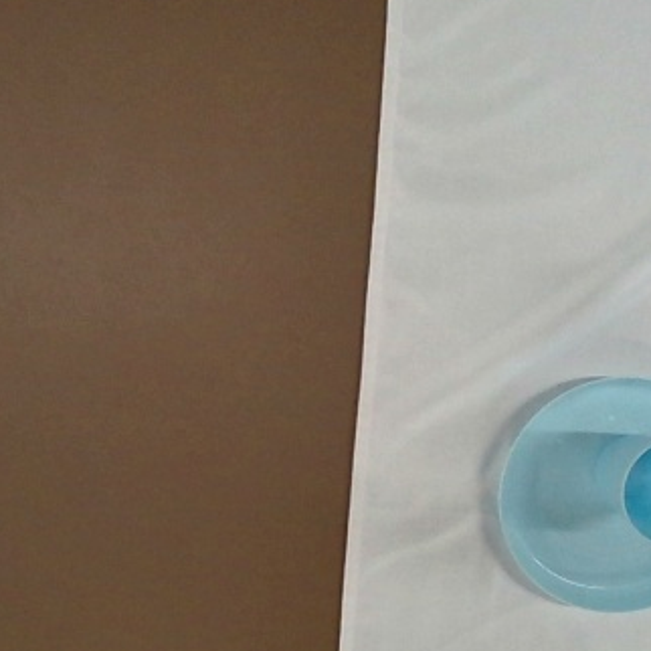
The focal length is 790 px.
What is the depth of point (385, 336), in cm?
60.4
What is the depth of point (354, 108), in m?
0.580
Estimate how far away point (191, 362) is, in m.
0.613
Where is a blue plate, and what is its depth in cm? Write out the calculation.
Pixel: (599, 565)
Edges: (619, 379), (619, 609)
Size in pixels = 609 - 379 = 230 px
Physical size: about 18.3 cm
Depth = focal length * physical size / size in pixels = 790 * 18.3 / 230 = 62.9 cm
